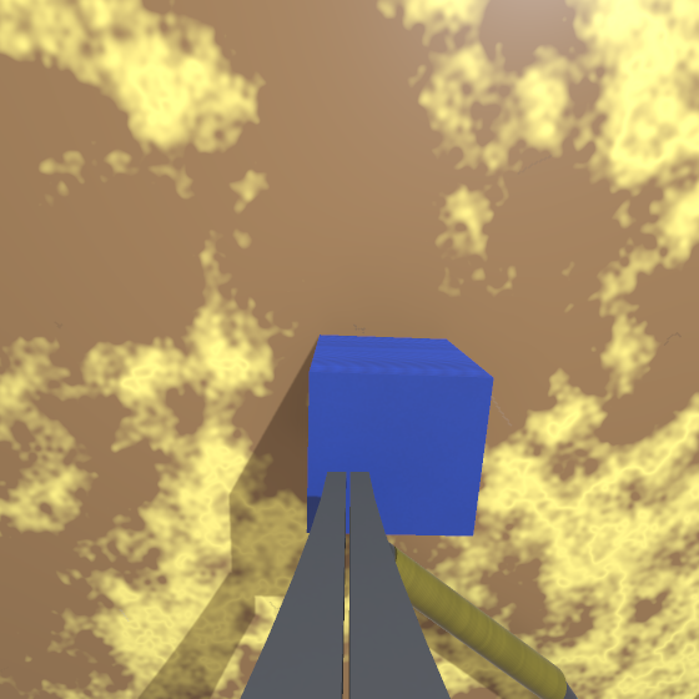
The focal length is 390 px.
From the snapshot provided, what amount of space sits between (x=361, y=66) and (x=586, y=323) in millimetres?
99

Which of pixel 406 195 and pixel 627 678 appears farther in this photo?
pixel 627 678

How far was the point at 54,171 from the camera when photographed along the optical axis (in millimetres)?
109

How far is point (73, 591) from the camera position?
0.14 meters

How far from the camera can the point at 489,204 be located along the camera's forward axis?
0.11 metres

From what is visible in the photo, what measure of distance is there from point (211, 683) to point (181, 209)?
0.574 ft

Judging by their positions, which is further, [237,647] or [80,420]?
[237,647]

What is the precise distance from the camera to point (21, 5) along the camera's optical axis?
10.0 cm

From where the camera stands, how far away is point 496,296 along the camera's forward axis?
0.12 meters

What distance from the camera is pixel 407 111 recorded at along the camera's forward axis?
4.23 inches

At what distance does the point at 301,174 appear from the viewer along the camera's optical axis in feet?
0.36

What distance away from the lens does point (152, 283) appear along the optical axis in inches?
4.61

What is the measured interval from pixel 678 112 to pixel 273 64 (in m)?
0.11

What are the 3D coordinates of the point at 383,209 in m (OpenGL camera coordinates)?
(0.010, 0.040, -0.113)

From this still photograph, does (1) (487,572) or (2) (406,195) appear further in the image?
(1) (487,572)

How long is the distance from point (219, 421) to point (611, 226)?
133mm

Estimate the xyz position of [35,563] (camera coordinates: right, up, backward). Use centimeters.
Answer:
(-11.1, -7.6, -13.9)
